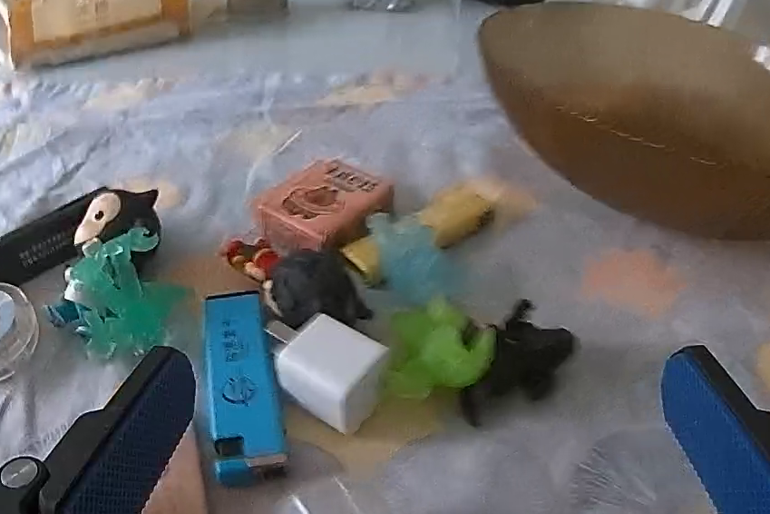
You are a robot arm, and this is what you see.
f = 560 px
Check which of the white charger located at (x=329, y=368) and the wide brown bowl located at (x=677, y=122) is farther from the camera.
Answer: the wide brown bowl
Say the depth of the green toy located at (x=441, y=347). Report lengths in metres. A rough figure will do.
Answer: 0.17 m
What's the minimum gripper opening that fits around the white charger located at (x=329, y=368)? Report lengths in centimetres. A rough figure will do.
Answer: 4 cm
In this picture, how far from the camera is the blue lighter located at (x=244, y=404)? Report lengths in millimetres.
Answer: 167 mm
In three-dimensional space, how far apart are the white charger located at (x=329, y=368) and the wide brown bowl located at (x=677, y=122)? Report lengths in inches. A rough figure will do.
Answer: 13 in
